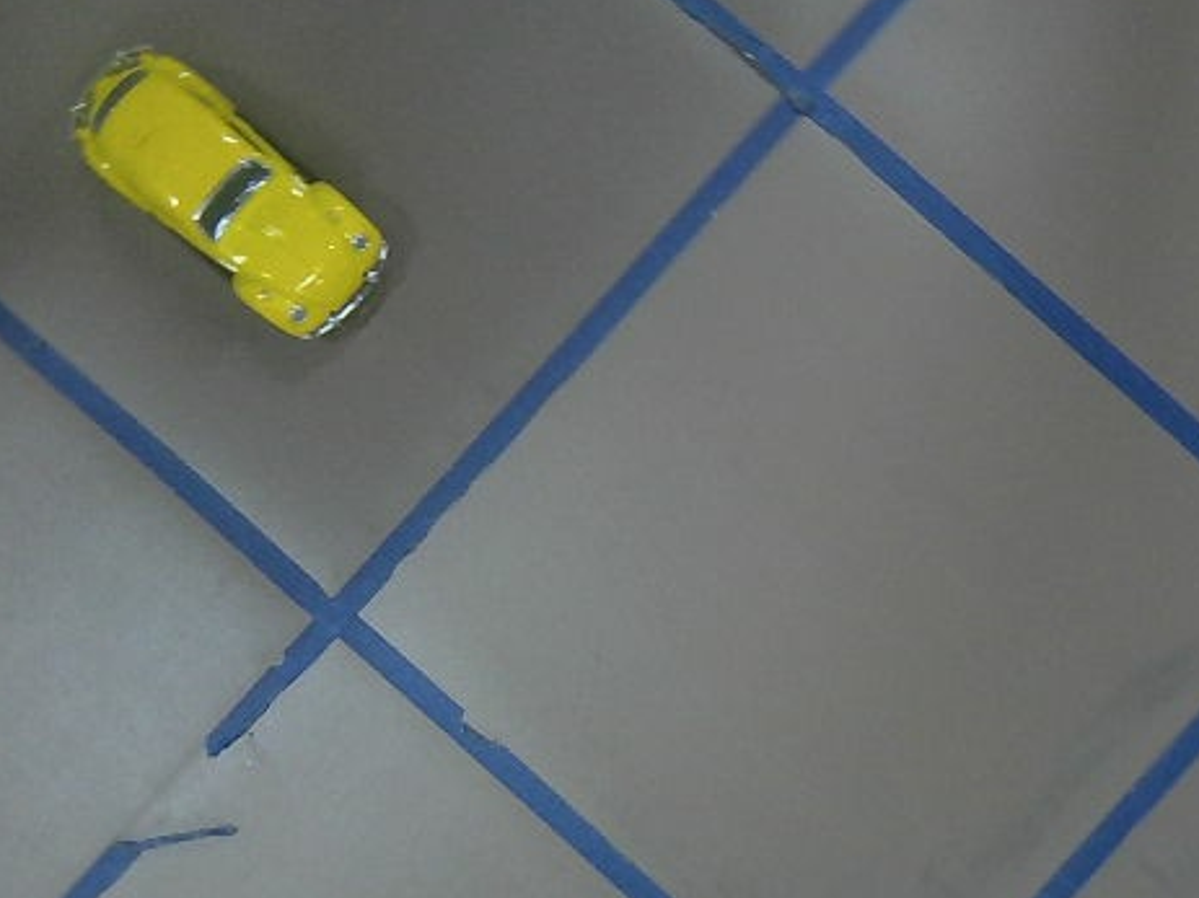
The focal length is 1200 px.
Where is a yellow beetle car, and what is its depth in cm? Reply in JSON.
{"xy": [164, 135], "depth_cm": 37.6}
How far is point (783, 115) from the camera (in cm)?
41.1
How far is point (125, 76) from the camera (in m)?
0.385
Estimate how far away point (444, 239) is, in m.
0.413
